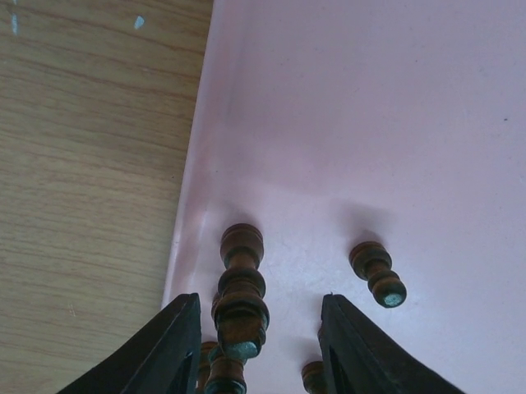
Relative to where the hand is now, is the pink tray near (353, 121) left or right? Right
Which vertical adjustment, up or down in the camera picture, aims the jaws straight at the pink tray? Up
